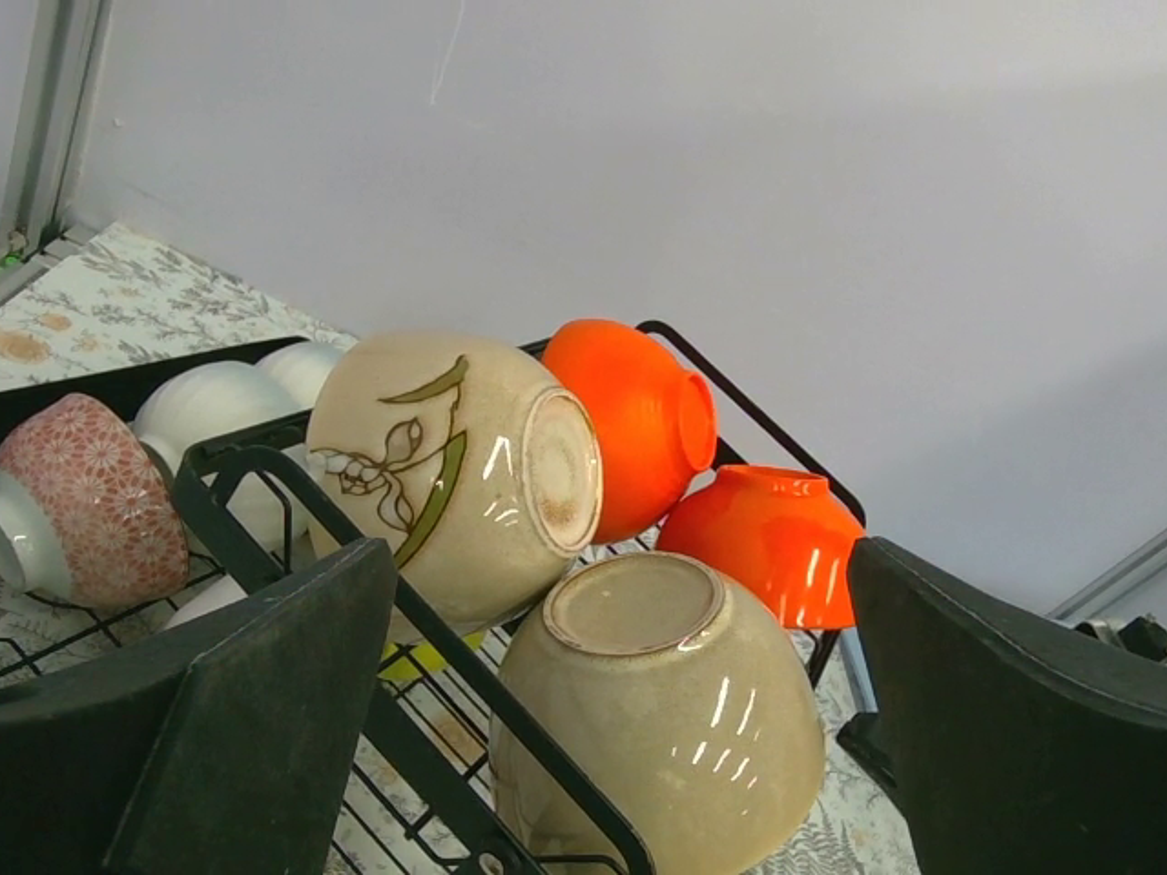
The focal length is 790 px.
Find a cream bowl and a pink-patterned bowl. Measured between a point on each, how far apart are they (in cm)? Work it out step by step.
Cream bowl: pixel (651, 669), depth ≈ 22.2 cm
Pink-patterned bowl: pixel (77, 524), depth ≈ 35.4 cm
Gap across the image ≈ 26.1 cm
Depth gap = 35.4 - 22.2 = 13.2 cm
Total distance = √(gap across the image² + depth gap²) = √(26.1² + 13.2²) = 29.2 cm
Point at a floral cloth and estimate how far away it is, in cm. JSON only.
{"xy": [130, 305], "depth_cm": 60.2}
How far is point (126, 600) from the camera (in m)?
0.385
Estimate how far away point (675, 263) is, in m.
0.701
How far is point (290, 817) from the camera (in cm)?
10.3
